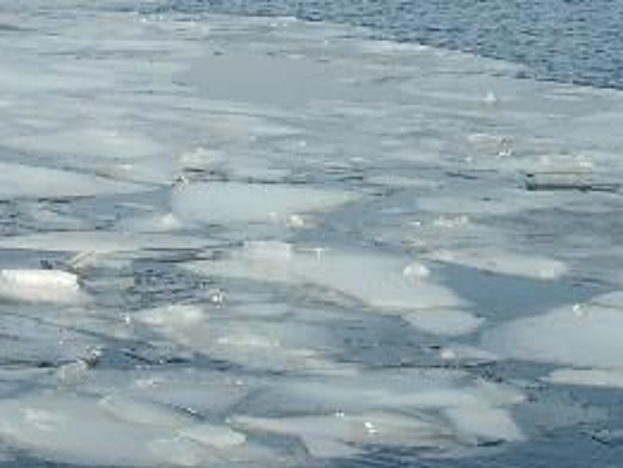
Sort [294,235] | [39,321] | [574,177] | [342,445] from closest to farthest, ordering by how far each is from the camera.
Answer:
[342,445] → [39,321] → [294,235] → [574,177]

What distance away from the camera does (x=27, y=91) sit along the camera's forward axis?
1424 cm

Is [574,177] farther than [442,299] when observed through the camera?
Yes

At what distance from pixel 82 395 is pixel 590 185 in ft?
18.9

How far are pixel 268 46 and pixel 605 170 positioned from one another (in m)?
7.86

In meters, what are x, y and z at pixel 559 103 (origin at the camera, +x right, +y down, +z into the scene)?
(2.39, -1.26, 15.82)

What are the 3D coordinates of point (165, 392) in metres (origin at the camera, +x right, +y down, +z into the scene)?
(-0.59, 0.64, 6.58)

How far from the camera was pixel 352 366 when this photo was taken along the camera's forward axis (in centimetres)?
711

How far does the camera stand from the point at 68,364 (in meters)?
6.85

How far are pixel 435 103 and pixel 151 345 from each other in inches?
325

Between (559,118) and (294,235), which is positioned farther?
(559,118)

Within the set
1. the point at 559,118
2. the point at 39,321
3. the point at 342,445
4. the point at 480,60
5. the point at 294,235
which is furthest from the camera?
the point at 480,60

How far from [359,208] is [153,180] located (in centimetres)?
147

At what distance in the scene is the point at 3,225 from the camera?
30.3 ft

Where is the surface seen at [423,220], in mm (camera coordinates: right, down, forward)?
(678, -82, 9961)

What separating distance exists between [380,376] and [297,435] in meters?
0.86

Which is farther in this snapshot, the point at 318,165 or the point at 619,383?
the point at 318,165

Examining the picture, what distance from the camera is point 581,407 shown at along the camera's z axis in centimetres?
676

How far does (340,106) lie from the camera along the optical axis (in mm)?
14636

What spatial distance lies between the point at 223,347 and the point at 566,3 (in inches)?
901

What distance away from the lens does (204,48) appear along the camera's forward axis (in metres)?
18.6

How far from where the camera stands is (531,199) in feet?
35.3

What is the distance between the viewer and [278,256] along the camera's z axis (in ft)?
28.7
